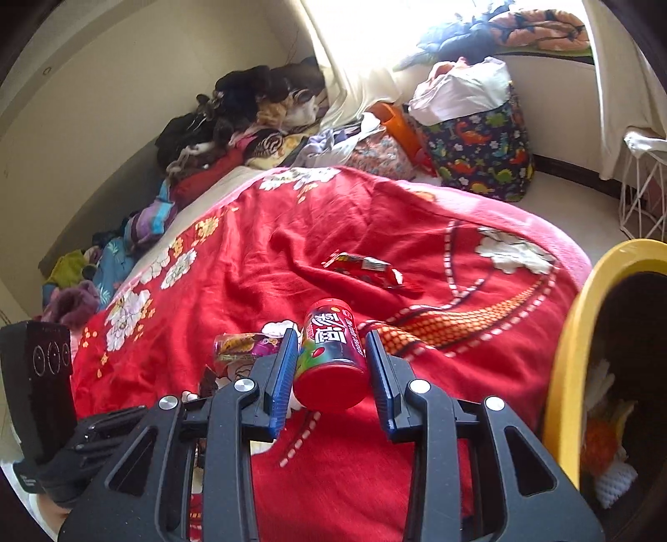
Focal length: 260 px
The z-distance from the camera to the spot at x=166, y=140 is 1.323 metres.
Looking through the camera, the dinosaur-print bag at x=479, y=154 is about 0.821 metres away.
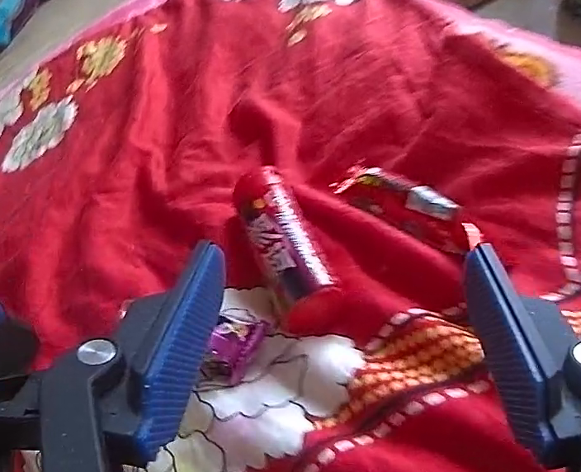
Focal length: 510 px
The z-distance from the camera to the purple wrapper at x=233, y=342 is 0.226 metres.
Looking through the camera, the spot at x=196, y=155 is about 0.337 metres away.
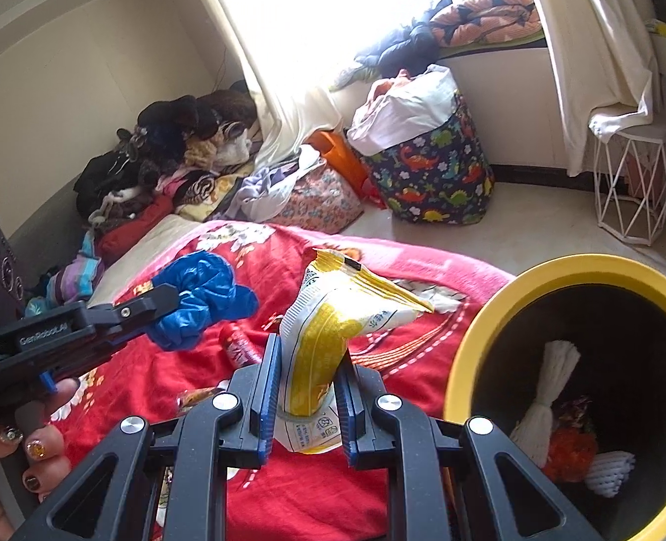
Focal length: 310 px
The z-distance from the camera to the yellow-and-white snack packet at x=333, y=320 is 0.097 metres.
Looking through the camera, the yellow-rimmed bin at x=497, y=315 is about 0.218 metres away.
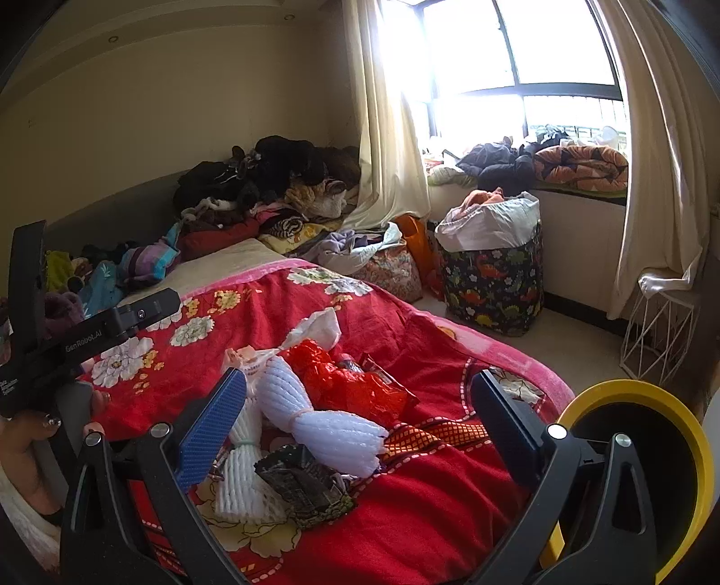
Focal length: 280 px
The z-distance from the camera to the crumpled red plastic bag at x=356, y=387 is 0.239 metres.
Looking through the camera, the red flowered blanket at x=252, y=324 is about 0.454 metres away.
